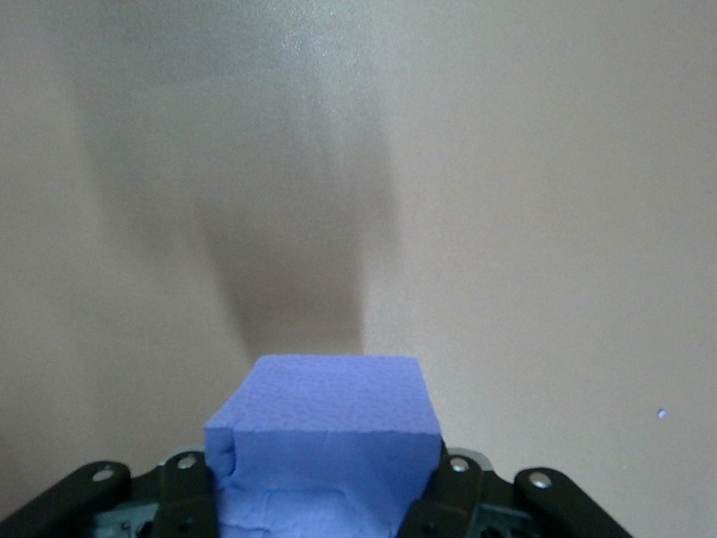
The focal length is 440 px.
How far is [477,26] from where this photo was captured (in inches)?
8.57

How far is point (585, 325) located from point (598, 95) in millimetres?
126

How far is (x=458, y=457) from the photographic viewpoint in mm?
117

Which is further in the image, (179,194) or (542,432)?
(542,432)

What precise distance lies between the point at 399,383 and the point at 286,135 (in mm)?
141

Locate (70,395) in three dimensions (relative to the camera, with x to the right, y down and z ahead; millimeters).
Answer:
(-155, 65, 229)

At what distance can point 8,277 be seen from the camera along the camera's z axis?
0.216 metres

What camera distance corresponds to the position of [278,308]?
23.1 cm

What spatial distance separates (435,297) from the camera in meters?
0.238

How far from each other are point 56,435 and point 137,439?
0.137ft

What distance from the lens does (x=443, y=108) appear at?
22.2 cm

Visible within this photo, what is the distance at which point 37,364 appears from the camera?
0.737ft

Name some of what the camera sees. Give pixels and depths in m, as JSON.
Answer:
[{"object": "purple block", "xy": [325, 432], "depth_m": 0.107}]

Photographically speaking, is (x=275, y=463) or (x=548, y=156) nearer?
(x=275, y=463)

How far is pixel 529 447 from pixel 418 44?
23.5 centimetres

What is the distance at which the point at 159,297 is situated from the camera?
0.225 meters

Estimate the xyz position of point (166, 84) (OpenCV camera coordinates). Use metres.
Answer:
(-0.095, -0.092, 0.209)

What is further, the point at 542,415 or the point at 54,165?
the point at 542,415
